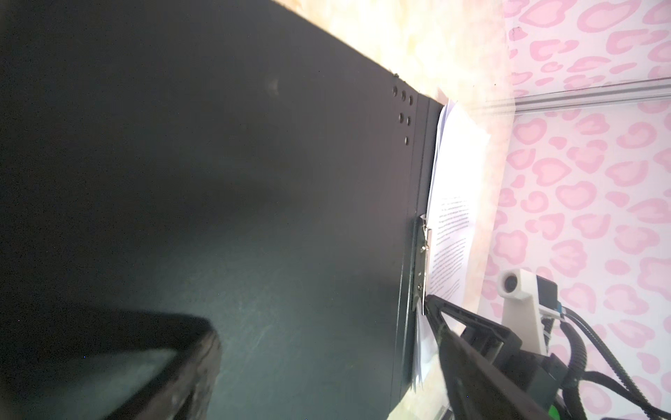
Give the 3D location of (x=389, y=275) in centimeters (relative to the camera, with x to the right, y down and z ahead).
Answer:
(5.4, 5.4, 20.5)

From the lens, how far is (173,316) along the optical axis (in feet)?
0.278

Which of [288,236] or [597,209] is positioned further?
[597,209]

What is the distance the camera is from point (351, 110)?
0.461 ft

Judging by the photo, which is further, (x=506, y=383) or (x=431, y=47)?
(x=431, y=47)

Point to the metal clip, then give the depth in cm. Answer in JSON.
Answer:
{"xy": [421, 254], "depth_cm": 24.7}

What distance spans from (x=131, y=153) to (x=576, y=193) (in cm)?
87.6

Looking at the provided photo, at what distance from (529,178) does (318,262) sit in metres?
0.790

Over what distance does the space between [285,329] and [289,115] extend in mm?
102

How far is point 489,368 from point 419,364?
0.853 feet

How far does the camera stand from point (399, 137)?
0.186 meters

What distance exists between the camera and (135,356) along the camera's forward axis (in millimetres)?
78

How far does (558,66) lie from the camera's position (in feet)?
1.762

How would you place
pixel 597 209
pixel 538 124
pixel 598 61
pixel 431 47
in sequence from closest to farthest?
1. pixel 431 47
2. pixel 598 61
3. pixel 597 209
4. pixel 538 124

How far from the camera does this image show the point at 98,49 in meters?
0.062

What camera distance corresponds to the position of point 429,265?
10.54 inches

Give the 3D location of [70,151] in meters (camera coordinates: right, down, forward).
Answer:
(-0.067, -0.014, 0.061)

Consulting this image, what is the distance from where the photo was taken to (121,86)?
6.7 cm
